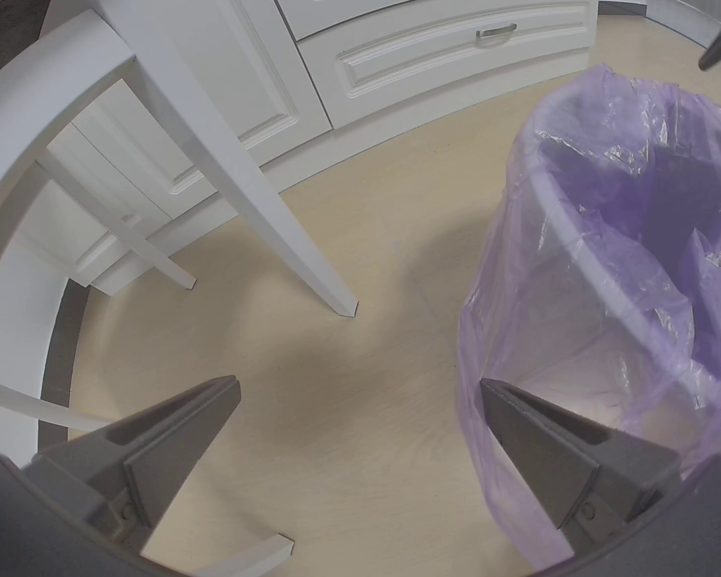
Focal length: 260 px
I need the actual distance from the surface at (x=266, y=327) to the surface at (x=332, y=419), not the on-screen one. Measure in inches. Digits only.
6.8

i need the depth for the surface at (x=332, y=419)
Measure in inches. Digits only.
12.3

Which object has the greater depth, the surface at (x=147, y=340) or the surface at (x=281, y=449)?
surface at (x=147, y=340)

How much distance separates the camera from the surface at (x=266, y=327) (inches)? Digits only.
15.7

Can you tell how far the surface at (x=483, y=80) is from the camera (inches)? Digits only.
17.4

